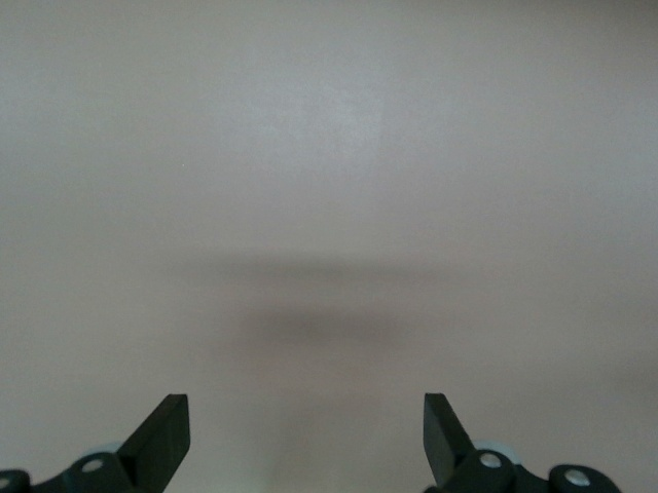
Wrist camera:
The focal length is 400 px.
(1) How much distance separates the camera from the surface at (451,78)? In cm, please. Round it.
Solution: 52
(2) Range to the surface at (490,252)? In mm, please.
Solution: 573
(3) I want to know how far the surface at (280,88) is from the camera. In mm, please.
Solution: 528
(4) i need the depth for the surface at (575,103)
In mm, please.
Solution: 530
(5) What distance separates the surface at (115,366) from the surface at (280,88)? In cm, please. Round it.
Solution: 48
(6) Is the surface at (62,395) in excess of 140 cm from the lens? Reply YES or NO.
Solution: NO.
